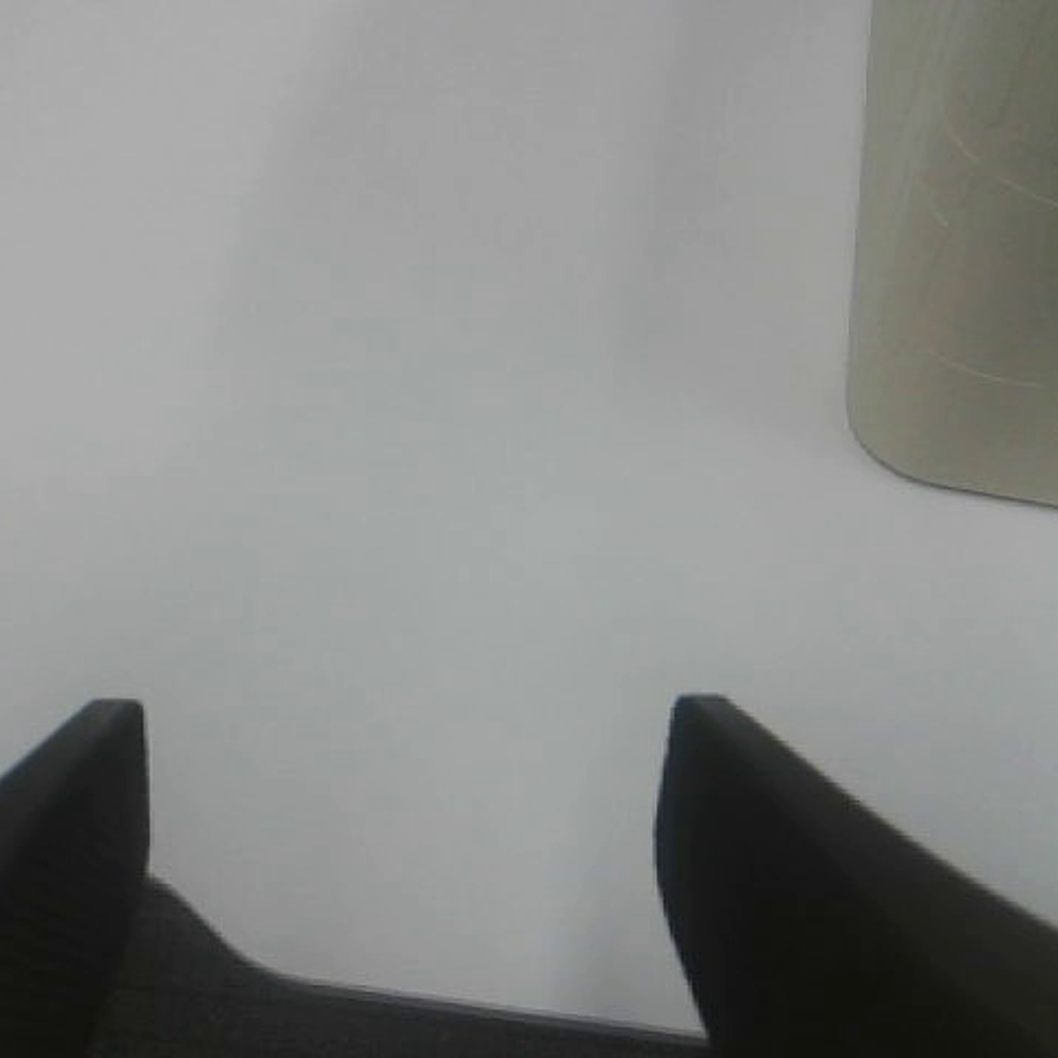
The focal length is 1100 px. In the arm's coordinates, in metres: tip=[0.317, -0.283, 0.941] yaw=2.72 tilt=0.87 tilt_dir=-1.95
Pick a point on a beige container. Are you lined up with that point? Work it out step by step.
Beige container: at (977, 384)
Going straight down, the gripper lands at: (419, 974)
Error right in the picture ≈ 0.172 m
Error up in the picture ≈ 0.158 m
Picture right, in the arm's axes = (cos(yaw), sin(yaw)) = (cos(2.72), sin(2.72)) = (-0.912, 0.409)
Picture up, in the arm's axes = (-sin(yaw), cos(yaw)) = (-0.409, -0.912)
Move = error right × picture right + error up × picture up = 0.172 × (-0.912, 0.409) + 0.158 × (-0.409, -0.912) = (-0.221, -0.074) m
New position = tip + move = (0.317, -0.283) + (-0.221, -0.074) = (0.096, -0.357) m
Distance to move = √((-0.221)² + (-0.074)²) = 0.233 m
Lined up (within 0.02 m)? 0.233 ≥ 0.02, so no
